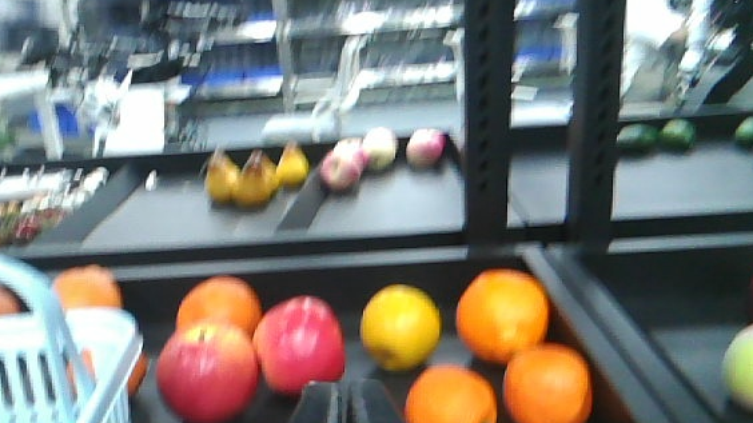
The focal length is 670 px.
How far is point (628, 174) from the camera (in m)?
1.396
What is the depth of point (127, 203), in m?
1.493
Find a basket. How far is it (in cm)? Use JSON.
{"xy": [2, 412], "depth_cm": 51.7}
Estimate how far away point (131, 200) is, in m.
1.521
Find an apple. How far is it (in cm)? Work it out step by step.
Position in the image: (298, 340)
Opposite edges: (259, 360), (341, 328)
Apparent span = sqrt((341 - 259)^2 + (360 - 328)^2) = 88 px
True span: about 8.5 cm
Depth = focal length * true span / apparent span = 670 * 8.5 / 88 = 64.7 cm
